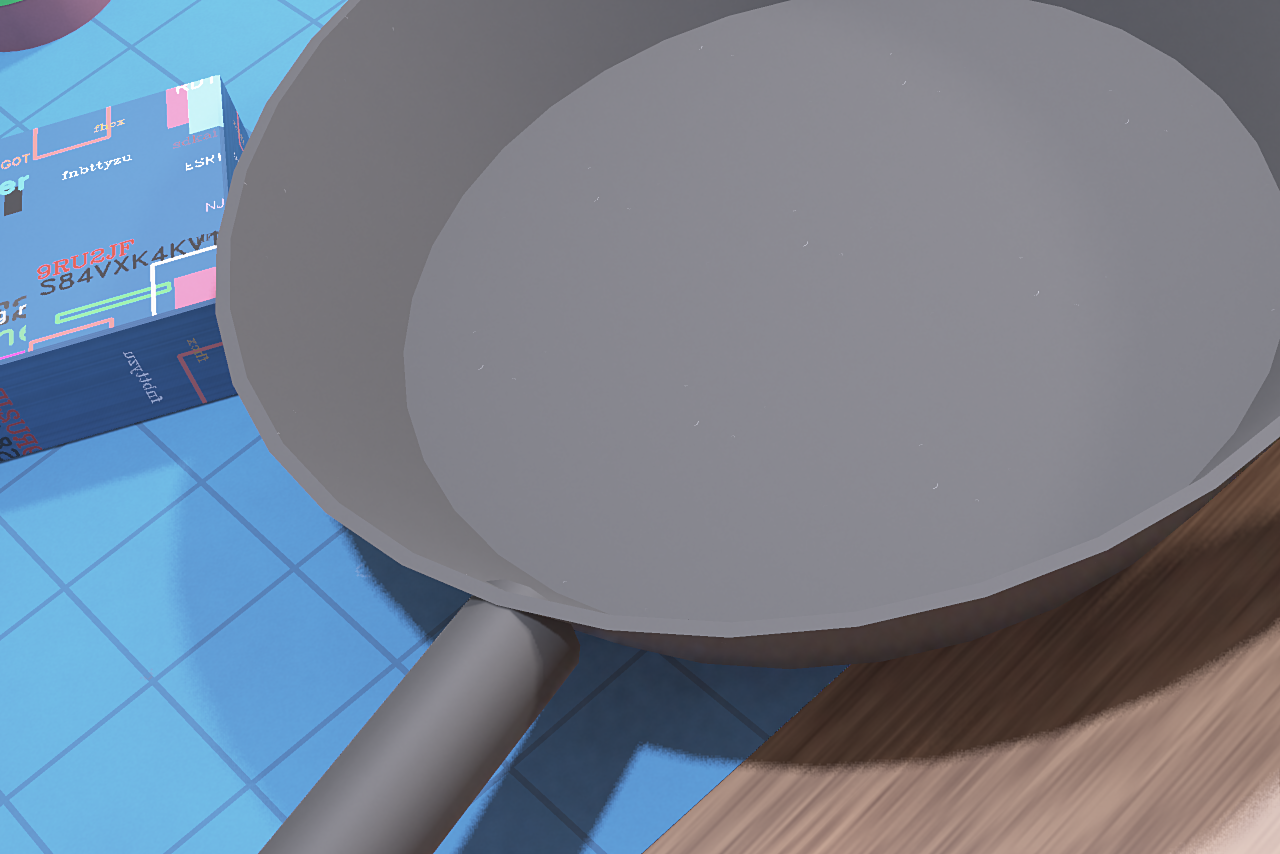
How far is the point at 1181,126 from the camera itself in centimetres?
47.2

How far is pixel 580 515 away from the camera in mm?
438

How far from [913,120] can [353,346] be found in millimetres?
133

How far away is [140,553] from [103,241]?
0.072 metres

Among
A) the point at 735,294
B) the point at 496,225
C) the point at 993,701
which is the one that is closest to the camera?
the point at 993,701

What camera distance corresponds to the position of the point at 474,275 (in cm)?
49.0

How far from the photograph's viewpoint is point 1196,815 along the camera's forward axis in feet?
1.221

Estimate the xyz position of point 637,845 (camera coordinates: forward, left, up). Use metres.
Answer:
(0.392, 0.000, -0.074)

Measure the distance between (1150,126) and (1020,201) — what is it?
34mm

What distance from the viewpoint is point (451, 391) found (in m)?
0.468

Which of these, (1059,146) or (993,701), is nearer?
(993,701)

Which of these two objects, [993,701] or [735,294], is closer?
[993,701]

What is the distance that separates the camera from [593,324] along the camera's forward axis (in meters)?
0.472

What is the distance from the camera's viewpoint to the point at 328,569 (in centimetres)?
44.9

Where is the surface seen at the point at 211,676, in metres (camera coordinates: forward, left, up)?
(0.438, 0.084, -0.049)

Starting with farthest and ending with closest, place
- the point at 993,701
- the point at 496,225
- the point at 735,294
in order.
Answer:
the point at 496,225
the point at 735,294
the point at 993,701

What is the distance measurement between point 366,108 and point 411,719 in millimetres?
181

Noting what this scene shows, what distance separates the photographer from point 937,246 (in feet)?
1.524

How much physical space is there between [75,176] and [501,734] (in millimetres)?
204

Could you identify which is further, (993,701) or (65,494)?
(65,494)

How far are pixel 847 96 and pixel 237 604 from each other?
17.7cm

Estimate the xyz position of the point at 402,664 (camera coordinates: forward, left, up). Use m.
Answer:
(0.429, 0.046, -0.046)

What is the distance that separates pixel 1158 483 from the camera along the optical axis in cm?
41.3
